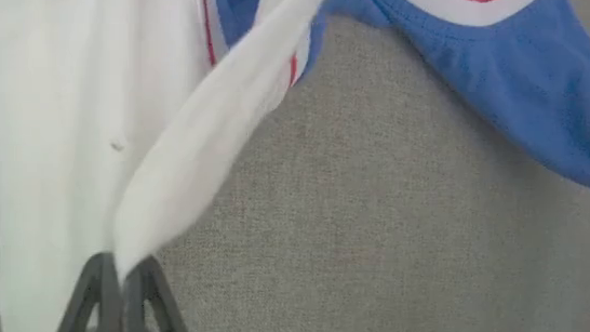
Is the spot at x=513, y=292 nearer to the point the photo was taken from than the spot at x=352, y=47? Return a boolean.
False

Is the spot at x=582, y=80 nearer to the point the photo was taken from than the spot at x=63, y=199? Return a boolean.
False

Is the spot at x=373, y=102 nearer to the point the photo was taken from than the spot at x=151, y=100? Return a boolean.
False

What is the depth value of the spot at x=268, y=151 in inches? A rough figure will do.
8

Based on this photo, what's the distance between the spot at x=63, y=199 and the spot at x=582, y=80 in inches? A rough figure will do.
11

